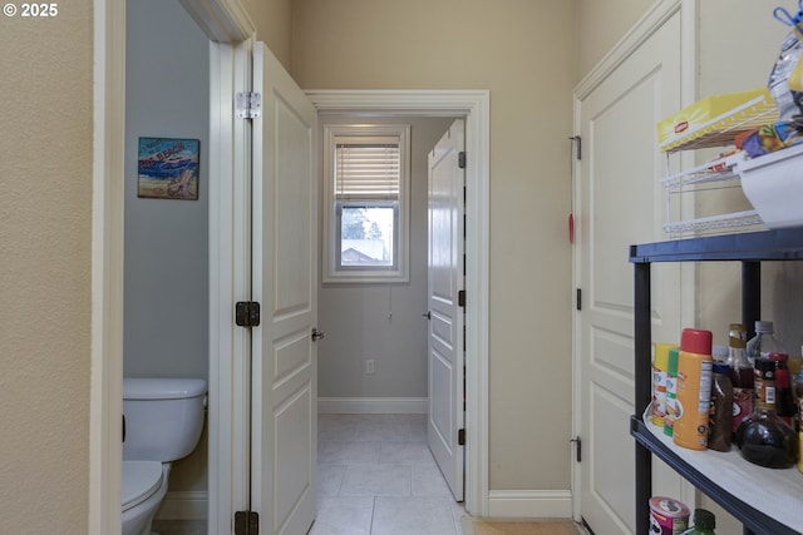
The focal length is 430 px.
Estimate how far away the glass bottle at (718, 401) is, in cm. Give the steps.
Edges: (725, 363), (719, 451)
Real size ≈ 16.8 cm
Size in pixels = √((725 - 719)² + (451 - 363)²) = 88 px
Depth = focal length × real size / size in pixels = 430 × 16.8 / 88 = 82.1 cm
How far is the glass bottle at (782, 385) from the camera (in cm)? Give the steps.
Edges: (777, 353), (789, 424)
Real size ≈ 13.0 cm
Size in pixels = √((789 - 777)² + (424 - 353)²) = 72 px
Depth = focal length × real size / size in pixels = 430 × 13.0 / 72 = 77.6 cm
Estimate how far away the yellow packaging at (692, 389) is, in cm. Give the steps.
Edges: (697, 328), (689, 449)
Real size ≈ 23.1 cm
Size in pixels = √((697 - 689)² + (449 - 328)²) = 121 px
Depth = focal length × real size / size in pixels = 430 × 23.1 / 121 = 82.1 cm
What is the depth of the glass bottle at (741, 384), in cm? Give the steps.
Edges: (736, 323), (744, 418)
Real size ≈ 18.1 cm
Size in pixels = √((744 - 736)² + (418 - 323)²) = 95 px
Depth = focal length × real size / size in pixels = 430 × 18.1 / 95 = 81.9 cm
